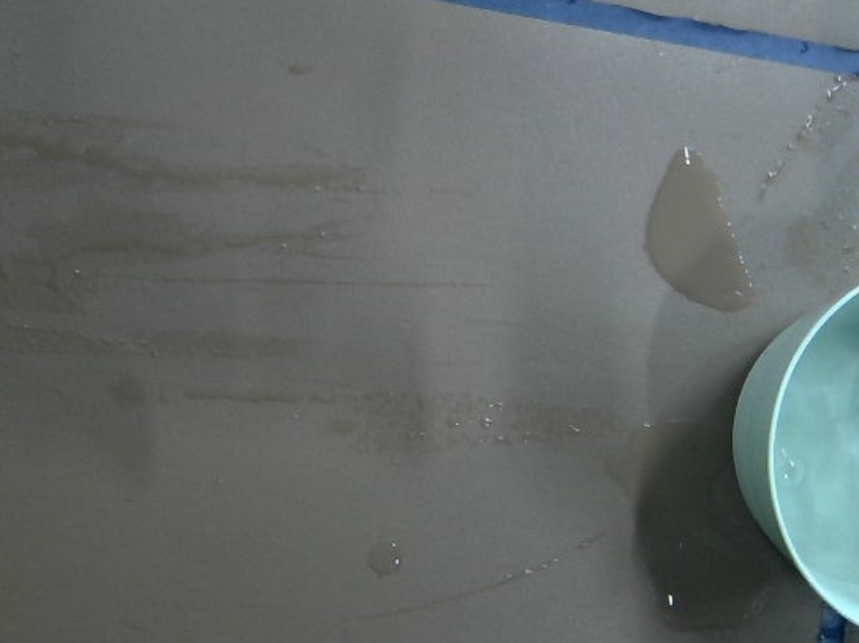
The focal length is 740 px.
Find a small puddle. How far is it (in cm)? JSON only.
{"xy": [696, 251], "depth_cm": 26.7}
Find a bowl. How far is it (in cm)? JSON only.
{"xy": [768, 443], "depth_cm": 22.7}
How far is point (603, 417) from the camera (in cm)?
26.2
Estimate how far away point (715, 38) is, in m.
0.27
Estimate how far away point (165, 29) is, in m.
0.24
